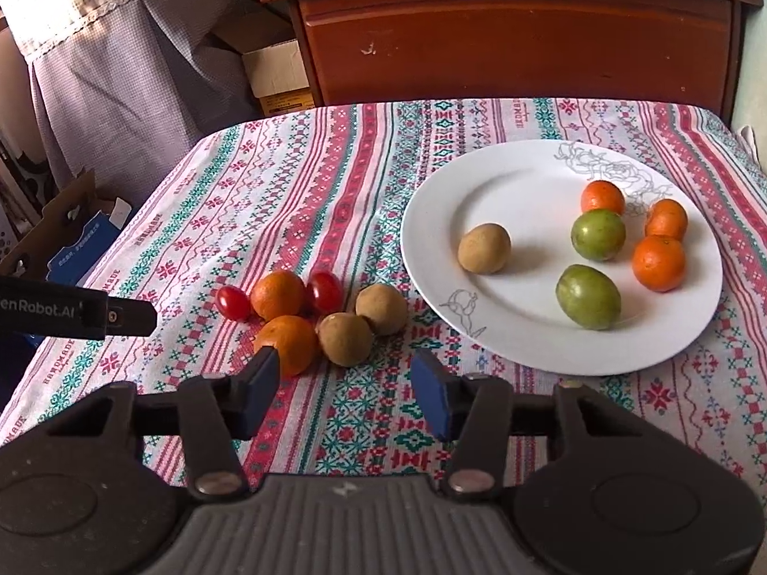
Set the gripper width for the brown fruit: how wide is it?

3.0 centimeters

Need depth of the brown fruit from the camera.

22.0 centimeters

